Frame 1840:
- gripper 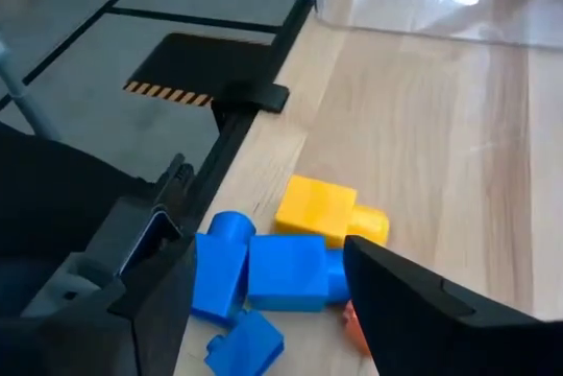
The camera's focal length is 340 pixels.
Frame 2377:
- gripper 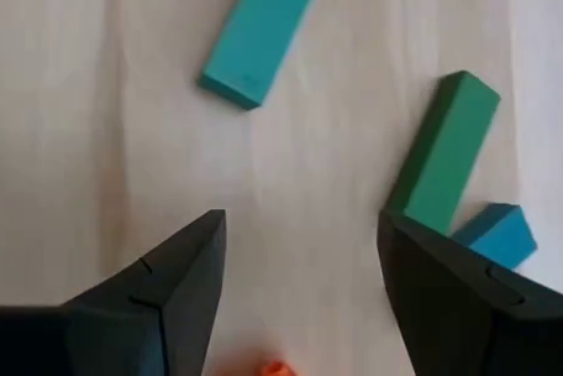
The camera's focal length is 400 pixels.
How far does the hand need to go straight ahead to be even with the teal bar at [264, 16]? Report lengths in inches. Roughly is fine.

2 inches.

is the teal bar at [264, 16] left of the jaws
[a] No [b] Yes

[b] Yes

